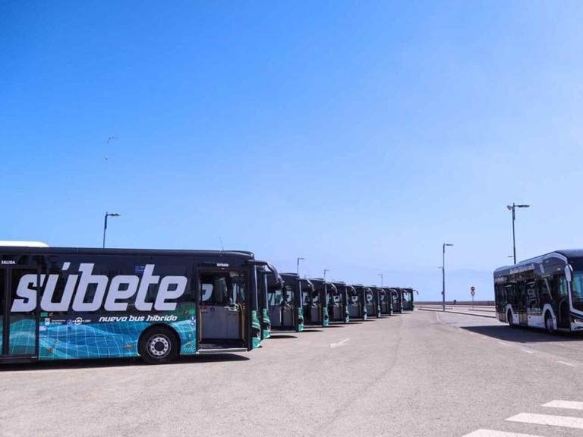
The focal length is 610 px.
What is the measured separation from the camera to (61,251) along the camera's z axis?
15055 mm

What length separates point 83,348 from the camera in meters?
14.7

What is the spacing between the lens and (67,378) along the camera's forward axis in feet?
41.5

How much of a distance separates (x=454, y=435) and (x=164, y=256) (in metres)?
10.4

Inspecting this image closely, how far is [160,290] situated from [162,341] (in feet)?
4.18

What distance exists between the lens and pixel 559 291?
22.5 metres

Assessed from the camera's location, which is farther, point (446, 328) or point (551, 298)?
point (446, 328)

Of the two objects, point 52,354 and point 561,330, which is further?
point 561,330

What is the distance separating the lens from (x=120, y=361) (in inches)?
644

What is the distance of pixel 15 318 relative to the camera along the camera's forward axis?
567 inches

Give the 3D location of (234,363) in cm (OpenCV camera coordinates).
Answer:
(-142, 361, 1508)

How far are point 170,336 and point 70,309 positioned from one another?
248 cm

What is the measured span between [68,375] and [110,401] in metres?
4.17

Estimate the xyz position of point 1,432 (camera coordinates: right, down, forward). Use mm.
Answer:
(-3512, 2602, 7419)

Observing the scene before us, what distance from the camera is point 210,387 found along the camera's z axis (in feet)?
35.9

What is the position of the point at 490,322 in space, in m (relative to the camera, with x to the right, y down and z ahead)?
(12.84, 6.75, 38.95)

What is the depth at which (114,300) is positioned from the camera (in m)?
15.1

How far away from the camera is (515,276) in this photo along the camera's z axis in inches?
1138

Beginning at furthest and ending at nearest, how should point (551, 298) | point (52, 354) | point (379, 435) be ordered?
point (551, 298)
point (52, 354)
point (379, 435)

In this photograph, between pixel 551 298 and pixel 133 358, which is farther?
pixel 551 298

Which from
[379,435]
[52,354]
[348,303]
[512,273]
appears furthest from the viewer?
[348,303]

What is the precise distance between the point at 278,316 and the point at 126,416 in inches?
749

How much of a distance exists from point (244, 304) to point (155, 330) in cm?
254
